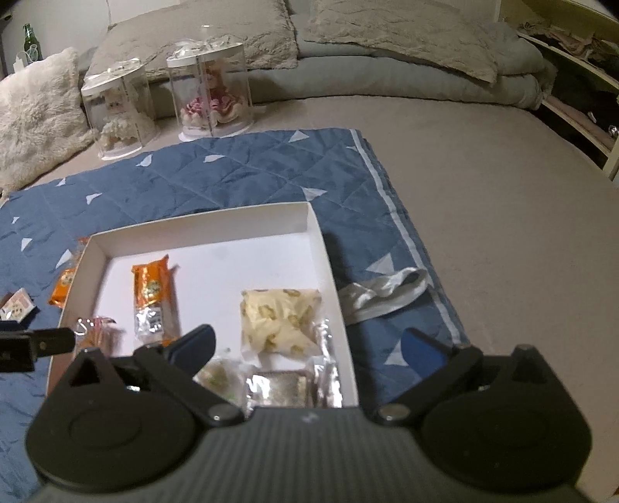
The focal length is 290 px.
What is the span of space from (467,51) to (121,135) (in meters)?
1.127

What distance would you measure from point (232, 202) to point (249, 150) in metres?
0.152

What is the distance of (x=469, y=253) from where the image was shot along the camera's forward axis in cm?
38.2

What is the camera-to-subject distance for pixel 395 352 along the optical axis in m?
0.278

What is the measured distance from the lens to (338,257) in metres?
0.369

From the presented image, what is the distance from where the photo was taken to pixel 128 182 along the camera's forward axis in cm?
47.8

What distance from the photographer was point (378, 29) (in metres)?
0.665

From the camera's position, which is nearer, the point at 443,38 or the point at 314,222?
the point at 314,222

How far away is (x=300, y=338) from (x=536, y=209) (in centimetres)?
54.8

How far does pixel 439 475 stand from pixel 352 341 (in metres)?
0.259

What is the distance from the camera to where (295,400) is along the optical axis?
0.722 feet

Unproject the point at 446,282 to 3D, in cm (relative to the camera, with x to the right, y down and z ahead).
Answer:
(18.1, 2.5, 35.1)

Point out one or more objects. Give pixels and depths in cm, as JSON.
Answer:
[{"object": "pale yellow packet", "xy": [280, 320], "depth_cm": 28.4}, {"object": "beige bed", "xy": [483, 186], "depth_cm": 49.4}]

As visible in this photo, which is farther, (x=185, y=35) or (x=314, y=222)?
(x=185, y=35)

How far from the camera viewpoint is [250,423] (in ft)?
0.174

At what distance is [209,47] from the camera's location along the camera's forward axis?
48.1 centimetres

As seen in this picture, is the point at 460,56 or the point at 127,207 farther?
the point at 460,56

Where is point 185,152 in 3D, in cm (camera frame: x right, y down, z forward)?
(-25.6, -22.7, 52.0)
